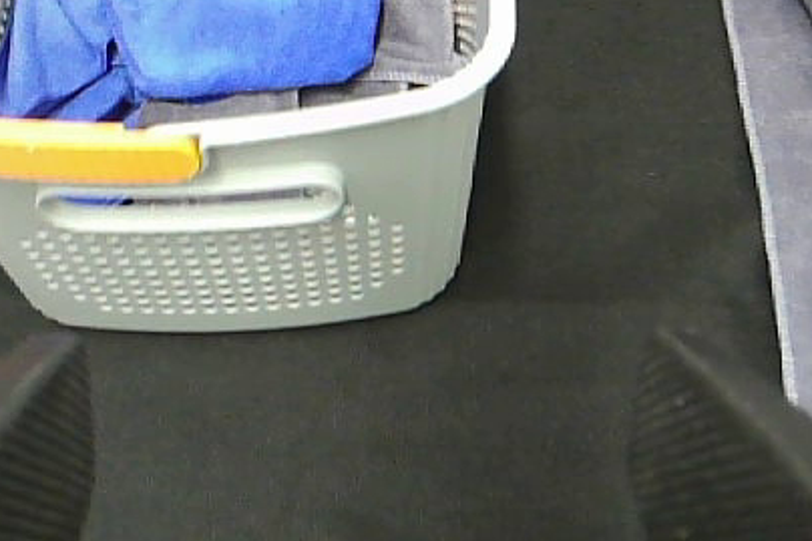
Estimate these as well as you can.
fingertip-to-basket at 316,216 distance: 11 inches
